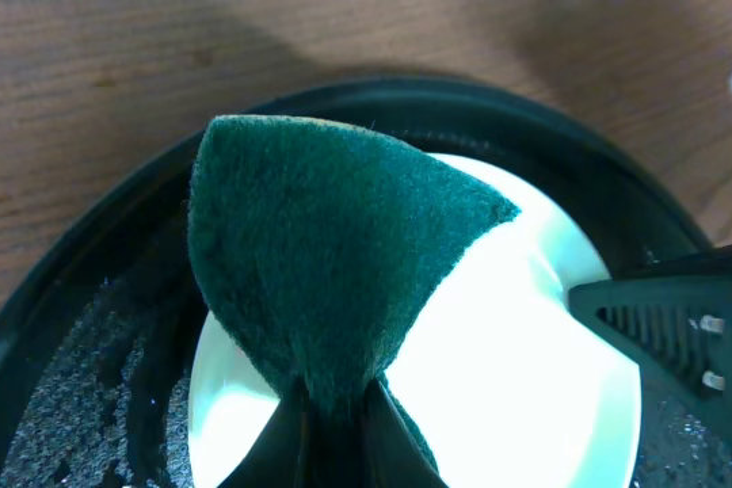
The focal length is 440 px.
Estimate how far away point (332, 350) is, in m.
0.084
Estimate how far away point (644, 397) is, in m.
0.216
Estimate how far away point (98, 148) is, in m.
0.166
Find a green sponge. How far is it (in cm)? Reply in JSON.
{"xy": [336, 221], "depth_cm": 8.9}
